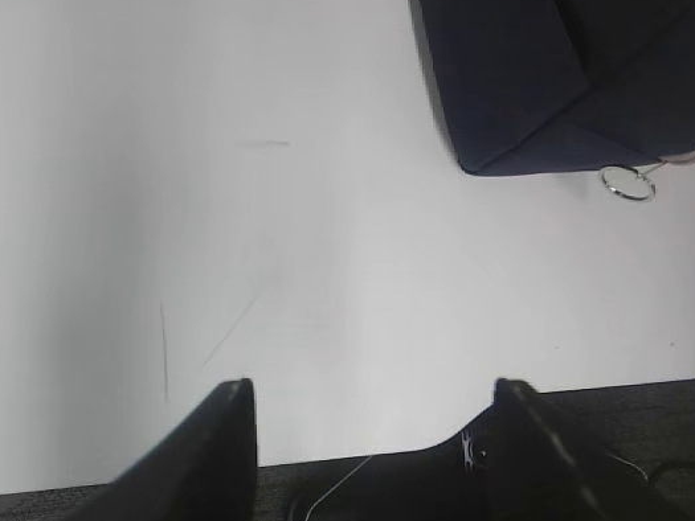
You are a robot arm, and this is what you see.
depth separation pixel 387,470 to pixel 632,403	0.20 m.
pixel 140,333 distance from lens	0.35 m.
pixel 632,134 z distance from camera	0.28 m.
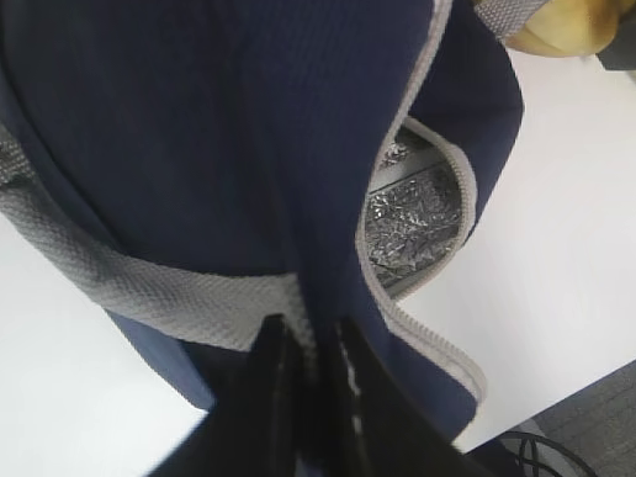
depth separation pixel 105,455 to pixel 478,302	0.05 m.
pixel 476,436 distance from lens	0.37 m.
pixel 97,376 z distance from camera	0.30 m.
